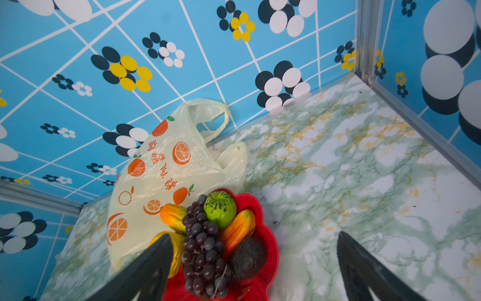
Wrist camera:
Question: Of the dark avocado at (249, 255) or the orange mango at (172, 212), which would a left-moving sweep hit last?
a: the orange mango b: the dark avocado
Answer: a

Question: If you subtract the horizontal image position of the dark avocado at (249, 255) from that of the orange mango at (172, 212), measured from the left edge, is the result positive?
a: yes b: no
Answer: b

